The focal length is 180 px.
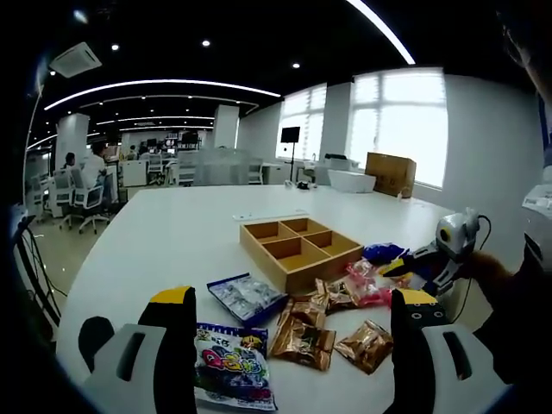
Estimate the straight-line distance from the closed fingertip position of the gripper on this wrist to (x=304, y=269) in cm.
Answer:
16.1

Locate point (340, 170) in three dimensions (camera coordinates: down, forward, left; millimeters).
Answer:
(-546, 2562, -732)

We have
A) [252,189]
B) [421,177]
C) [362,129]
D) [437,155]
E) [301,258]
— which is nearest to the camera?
[301,258]

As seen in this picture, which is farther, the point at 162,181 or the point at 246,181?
the point at 162,181

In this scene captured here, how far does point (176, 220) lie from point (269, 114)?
524.5 cm

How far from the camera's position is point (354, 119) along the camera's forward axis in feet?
9.19

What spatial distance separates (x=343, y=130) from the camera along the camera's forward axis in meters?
2.97

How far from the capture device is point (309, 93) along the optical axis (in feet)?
11.90

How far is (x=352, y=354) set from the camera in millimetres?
157

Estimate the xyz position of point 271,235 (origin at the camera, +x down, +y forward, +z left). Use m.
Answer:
(0.071, 0.462, 0.049)

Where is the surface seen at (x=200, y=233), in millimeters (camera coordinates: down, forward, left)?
(69, 444, 242)

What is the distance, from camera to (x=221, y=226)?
0.51 m

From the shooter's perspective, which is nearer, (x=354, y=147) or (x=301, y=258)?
(x=301, y=258)

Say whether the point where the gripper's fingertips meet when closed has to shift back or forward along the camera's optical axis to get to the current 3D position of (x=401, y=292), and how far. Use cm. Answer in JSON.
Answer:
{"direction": "back", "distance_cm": 3.9}

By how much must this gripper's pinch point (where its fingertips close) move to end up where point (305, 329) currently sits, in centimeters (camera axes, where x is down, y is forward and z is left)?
(10.2, 6.5, -2.2)

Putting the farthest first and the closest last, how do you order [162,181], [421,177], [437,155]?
[162,181]
[421,177]
[437,155]

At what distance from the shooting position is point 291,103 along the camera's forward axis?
13.682 ft

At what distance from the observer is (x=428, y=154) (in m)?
1.85

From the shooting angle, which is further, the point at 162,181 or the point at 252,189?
the point at 162,181

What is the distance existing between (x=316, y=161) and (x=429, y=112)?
2.26m

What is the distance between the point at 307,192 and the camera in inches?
45.65

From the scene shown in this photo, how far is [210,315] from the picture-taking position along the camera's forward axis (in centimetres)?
20.4

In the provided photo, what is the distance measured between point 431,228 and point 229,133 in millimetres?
5886

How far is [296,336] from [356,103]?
11.202 ft

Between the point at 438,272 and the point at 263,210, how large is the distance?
602mm

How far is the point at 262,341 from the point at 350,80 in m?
3.67

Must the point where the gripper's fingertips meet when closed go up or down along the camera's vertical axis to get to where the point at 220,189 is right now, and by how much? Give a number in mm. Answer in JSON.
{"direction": "up", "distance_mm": 155}
